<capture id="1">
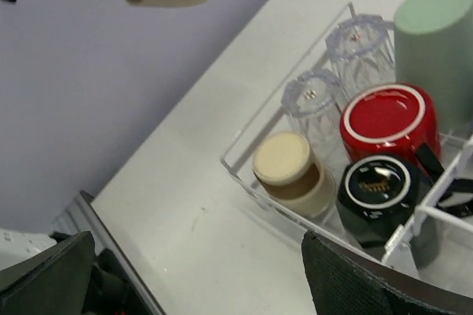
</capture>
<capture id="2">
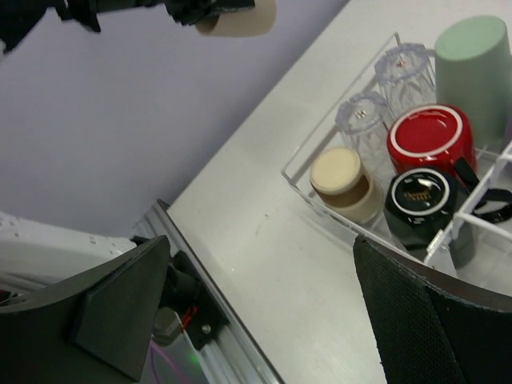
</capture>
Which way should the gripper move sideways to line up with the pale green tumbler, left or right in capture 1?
Right
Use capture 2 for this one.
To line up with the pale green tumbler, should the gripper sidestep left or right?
Right
